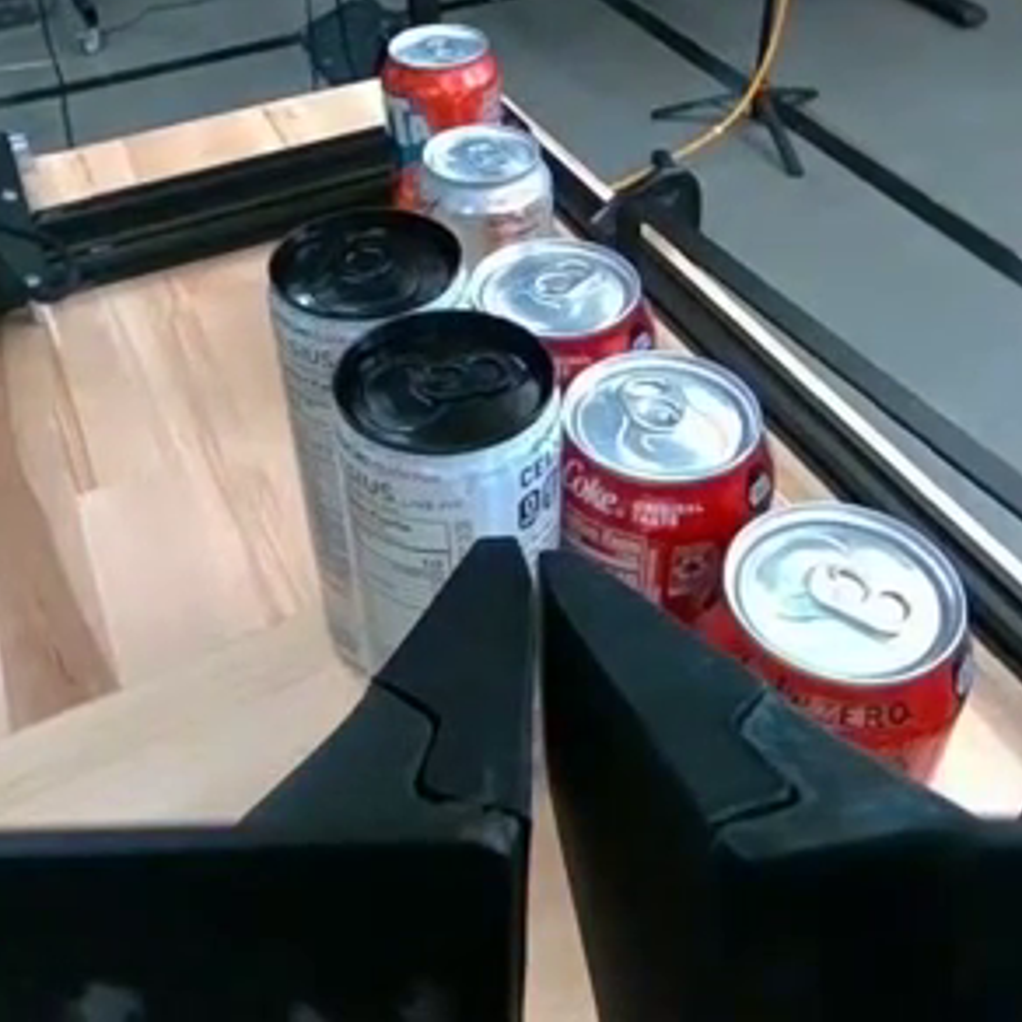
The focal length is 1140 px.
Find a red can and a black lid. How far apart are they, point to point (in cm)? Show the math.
Red can: pixel (841, 621), depth ≈ 25.7 cm
Black lid: pixel (446, 386), depth ≈ 27.6 cm
Gap in the image plane ≈ 10.4 cm
Depth gap = 27.6 - 25.7 = 1.9 cm
Total distance = √(gap in the image plane² + depth gap²) = √(10.4² + 1.9²) = 10.6 cm
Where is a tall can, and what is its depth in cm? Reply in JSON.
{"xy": [369, 267], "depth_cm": 32.0}
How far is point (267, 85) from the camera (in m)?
2.790
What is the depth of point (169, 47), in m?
2.994
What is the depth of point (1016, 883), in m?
0.035
